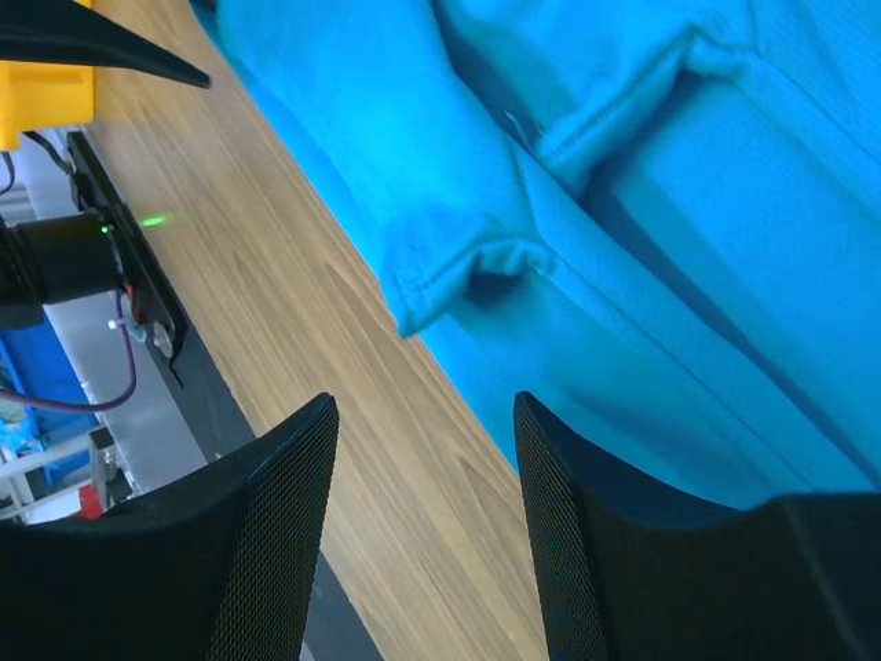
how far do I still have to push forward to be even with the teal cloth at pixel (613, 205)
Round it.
1 inch.
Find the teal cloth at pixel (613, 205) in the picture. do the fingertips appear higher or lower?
The fingertips are lower in the picture.
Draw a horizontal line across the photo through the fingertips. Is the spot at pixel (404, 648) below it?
Yes.
